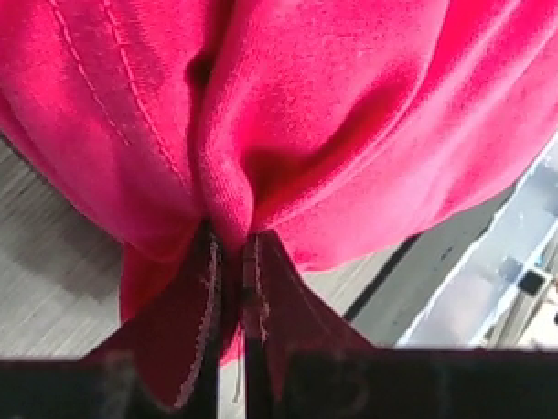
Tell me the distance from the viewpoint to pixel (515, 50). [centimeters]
16

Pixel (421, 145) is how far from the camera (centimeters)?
16

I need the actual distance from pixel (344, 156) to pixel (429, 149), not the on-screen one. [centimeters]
4

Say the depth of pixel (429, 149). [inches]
7

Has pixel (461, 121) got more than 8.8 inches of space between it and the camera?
No.

